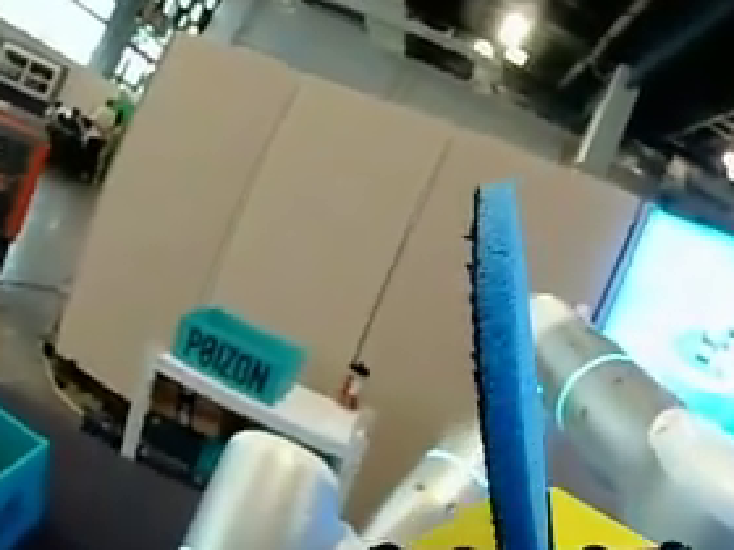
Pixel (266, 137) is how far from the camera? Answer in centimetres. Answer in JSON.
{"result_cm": 239.2}
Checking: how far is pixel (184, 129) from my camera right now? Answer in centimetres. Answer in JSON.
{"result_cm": 248.6}
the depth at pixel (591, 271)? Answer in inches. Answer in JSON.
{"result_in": 79.2}
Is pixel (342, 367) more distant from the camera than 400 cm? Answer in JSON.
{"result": false}
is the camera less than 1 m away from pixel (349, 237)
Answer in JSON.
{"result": false}
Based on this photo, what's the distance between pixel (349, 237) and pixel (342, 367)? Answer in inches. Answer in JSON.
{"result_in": 20.8}
